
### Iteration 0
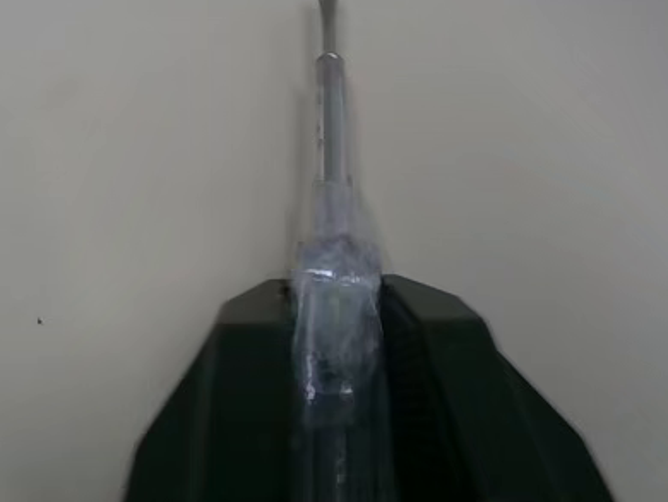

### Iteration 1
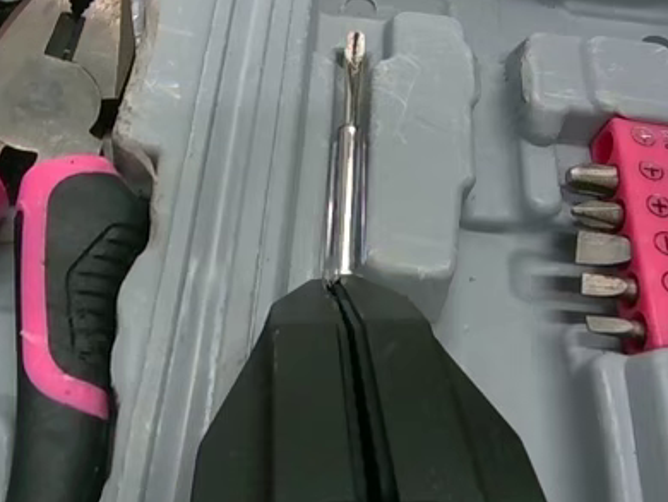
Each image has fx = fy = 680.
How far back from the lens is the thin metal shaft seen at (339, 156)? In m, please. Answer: It's 0.122 meters away.
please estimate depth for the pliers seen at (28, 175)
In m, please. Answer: Roughly 0.108 meters.
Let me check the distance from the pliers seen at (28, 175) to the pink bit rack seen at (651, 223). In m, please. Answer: Roughly 0.107 meters in a straight line.
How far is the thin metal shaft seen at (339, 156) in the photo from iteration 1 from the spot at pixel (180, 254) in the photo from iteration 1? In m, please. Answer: 0.035 meters or so.
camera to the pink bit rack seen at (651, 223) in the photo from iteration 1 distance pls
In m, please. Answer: About 0.121 meters.
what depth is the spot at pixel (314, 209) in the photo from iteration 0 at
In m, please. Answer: About 0.103 meters from the camera.
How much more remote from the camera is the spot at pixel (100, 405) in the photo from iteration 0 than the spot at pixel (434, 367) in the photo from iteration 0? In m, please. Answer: That's about 0.021 meters.
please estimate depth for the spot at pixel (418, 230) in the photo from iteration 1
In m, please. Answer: Maybe 0.115 meters.
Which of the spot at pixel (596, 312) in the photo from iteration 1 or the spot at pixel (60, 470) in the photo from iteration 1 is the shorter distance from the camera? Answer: Pretty sure it's the spot at pixel (60, 470) in the photo from iteration 1.
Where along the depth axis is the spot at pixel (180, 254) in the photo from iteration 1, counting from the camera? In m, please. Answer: Depth: 0.107 meters.
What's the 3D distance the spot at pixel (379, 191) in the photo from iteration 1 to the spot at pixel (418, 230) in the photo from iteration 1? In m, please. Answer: The distance is about 0.010 meters.
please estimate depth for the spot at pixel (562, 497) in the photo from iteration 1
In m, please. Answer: Maybe 0.109 meters.
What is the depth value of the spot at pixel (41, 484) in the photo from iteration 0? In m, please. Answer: Its depth is about 0.085 meters.
